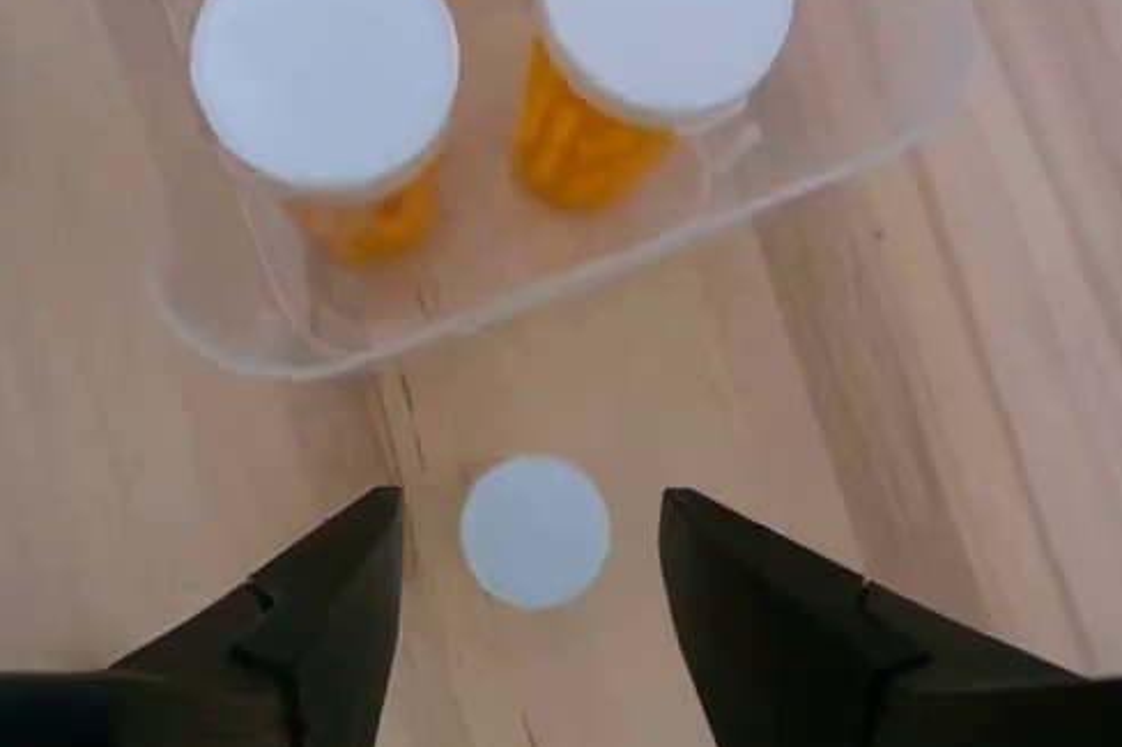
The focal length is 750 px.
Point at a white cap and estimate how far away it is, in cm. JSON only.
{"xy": [325, 54], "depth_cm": 13.4}
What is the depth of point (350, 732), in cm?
7.6
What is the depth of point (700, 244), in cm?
20.8
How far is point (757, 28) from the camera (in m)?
0.14
